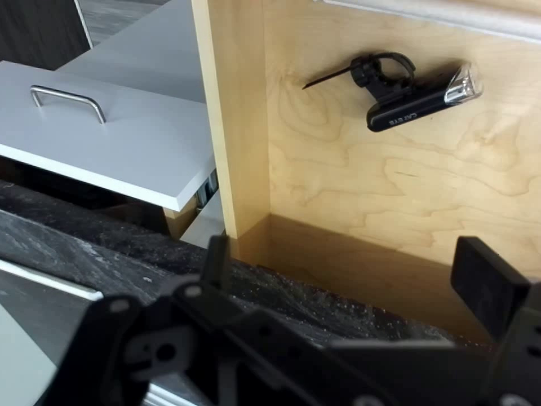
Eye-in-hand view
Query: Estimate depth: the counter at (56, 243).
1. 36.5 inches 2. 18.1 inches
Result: 2
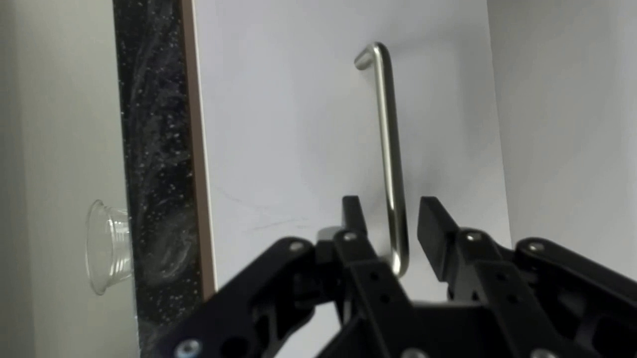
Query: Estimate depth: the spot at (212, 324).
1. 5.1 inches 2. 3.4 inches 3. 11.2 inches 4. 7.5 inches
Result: 2
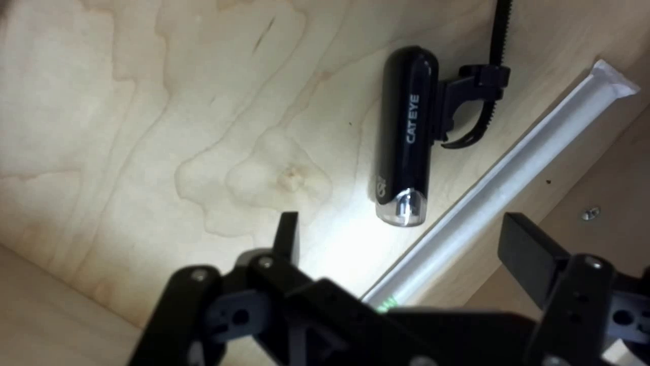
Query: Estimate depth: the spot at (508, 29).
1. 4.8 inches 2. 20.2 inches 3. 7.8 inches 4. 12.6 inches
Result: 3
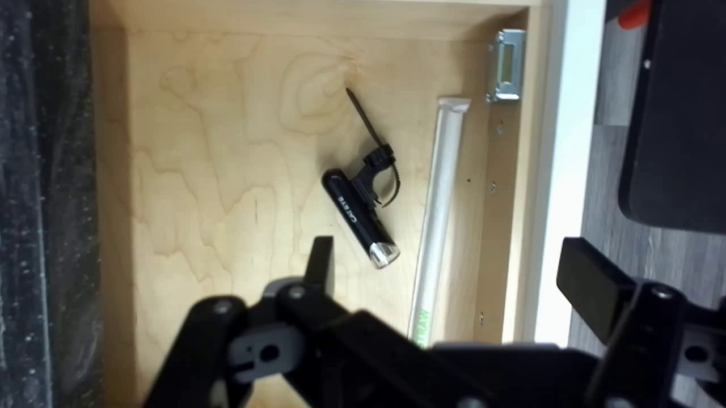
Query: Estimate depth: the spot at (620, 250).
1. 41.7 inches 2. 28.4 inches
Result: 1
